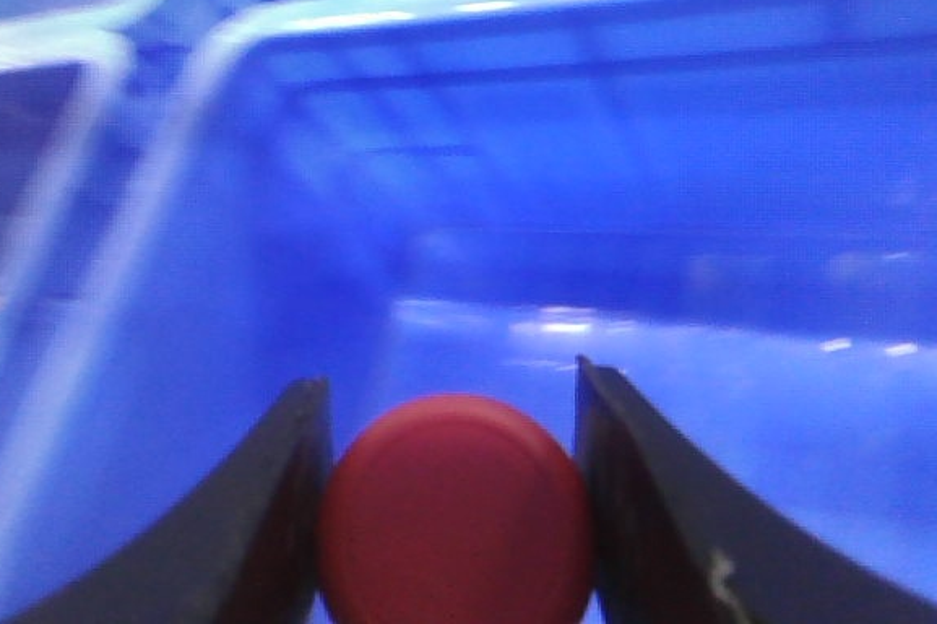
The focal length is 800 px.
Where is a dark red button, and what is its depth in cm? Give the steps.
Pixel: (455, 517)
Endpoints: (323, 509), (588, 509)
Size in the image = 588 - 323 = 265 px
Physical size ≈ 3.3 cm
Depth = focal length · physical size / size in the image = 800 · 3.3 / 265 = 10.0 cm
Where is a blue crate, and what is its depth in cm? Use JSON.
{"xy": [676, 168], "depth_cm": 30.8}
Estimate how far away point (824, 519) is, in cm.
29.2
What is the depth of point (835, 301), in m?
0.320
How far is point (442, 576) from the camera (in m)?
0.096
